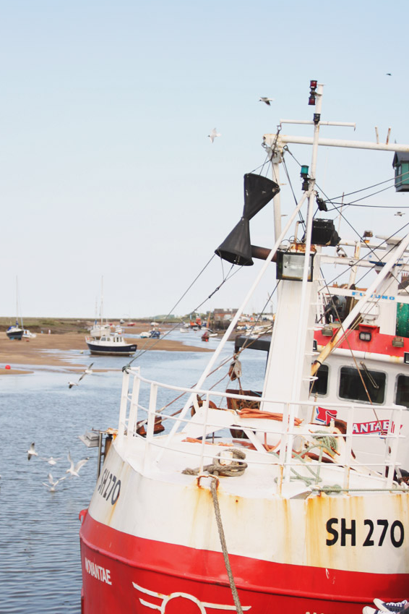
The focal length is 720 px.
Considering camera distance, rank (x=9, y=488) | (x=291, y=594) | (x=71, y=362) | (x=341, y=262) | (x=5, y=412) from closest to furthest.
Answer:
(x=291, y=594) < (x=341, y=262) < (x=9, y=488) < (x=5, y=412) < (x=71, y=362)

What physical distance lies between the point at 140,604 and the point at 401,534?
9.63 feet

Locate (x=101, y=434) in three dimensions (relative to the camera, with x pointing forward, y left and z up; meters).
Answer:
(12.06, 1.74, -2.15)

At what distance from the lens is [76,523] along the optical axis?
16.6 m

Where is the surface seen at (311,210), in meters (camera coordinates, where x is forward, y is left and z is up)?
(9.84, -1.45, 1.29)

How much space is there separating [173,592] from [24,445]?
21.1 metres

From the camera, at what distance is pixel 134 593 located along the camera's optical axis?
7.17 meters

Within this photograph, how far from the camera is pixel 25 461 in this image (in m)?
23.6

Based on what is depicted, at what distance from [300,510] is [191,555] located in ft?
3.94

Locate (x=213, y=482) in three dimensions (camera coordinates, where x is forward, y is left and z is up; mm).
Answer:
(7215, -91, -1766)

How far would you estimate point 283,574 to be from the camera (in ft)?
23.2

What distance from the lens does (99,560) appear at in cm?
781

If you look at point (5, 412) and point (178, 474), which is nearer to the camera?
point (178, 474)

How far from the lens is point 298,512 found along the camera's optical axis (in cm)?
725

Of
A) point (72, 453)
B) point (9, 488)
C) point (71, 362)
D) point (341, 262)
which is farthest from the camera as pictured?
point (71, 362)

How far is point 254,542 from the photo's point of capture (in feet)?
23.2

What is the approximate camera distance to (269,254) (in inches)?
407

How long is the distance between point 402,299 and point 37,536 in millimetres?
9205

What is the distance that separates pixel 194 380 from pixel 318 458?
50783 mm

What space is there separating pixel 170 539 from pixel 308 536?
1.40 m

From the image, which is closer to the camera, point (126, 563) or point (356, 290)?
point (126, 563)

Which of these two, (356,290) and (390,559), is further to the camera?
(356,290)

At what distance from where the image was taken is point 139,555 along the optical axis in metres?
7.18
